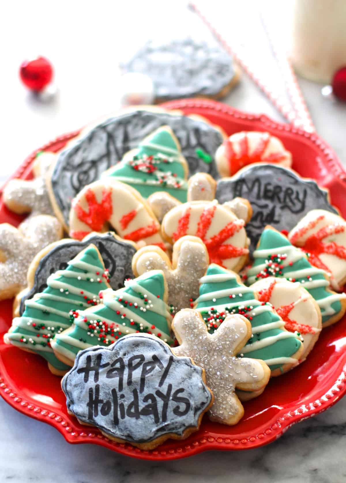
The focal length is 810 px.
Operator: What's the minimum gripper opening that fits around the red christmas ornament at [36, 73] (centimetres)?
Robot: 2.8 cm
Operator: how long is the thing, the blurred background cookie at [184, 69]
Give it in centimetres.
Robot: 9.7 cm
Operator: I'm curious how long the decorated sugar cookie at [119, 143] is. Give it in centimetres.
Robot: 12.2 cm
